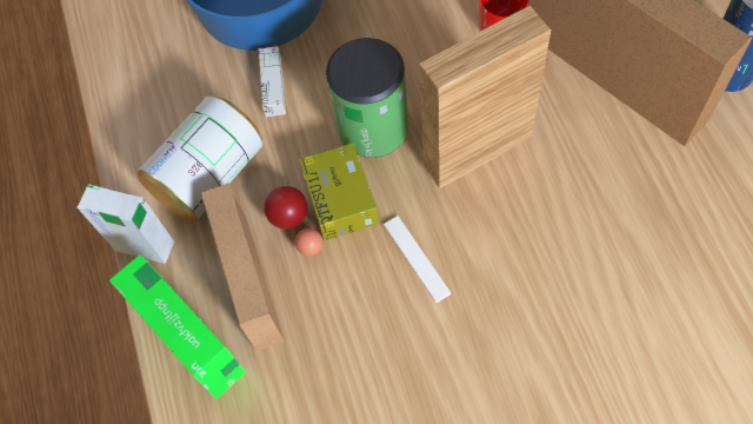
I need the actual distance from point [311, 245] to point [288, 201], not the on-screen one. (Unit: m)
0.047
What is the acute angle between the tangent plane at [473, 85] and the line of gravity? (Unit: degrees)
0
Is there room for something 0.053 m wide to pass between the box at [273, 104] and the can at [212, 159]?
no
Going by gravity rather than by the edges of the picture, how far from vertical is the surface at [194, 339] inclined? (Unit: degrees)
90
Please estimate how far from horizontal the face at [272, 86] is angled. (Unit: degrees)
0
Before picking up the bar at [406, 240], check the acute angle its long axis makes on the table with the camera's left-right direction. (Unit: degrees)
59
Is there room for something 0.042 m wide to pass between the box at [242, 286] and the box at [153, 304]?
no
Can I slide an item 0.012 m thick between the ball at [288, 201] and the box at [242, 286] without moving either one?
yes
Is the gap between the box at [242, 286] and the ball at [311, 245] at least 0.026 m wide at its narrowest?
yes
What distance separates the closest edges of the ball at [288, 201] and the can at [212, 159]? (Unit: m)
0.040
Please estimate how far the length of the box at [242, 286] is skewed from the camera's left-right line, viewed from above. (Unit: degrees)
71
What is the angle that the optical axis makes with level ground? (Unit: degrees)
64
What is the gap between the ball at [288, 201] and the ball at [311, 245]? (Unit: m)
0.007
